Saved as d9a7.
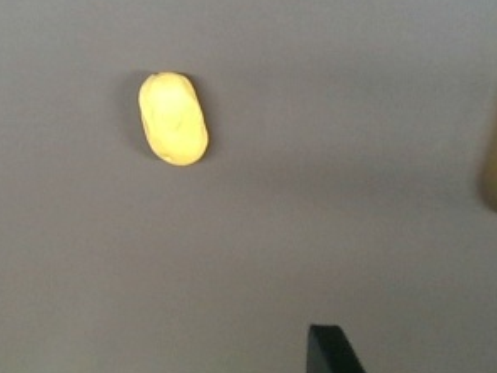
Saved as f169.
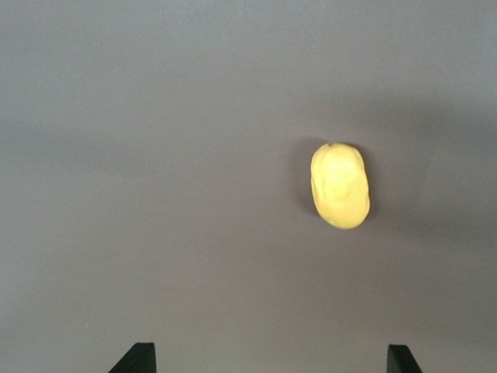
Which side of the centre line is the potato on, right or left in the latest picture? right
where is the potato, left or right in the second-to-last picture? left
